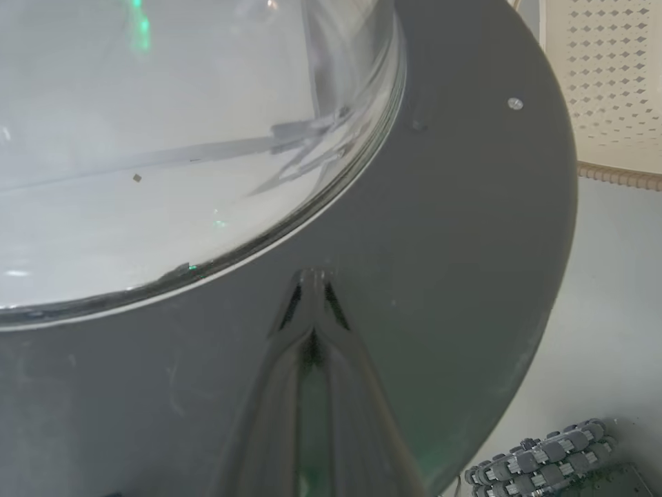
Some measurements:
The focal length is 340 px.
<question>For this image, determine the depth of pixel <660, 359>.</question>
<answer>37.7 centimeters</answer>
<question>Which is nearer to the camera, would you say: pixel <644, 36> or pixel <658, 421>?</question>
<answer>Pixel <644, 36></answer>
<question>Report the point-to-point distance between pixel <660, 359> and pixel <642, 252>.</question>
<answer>11.6 centimeters</answer>
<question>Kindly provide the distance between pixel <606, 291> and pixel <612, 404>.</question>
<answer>13.8 centimeters</answer>
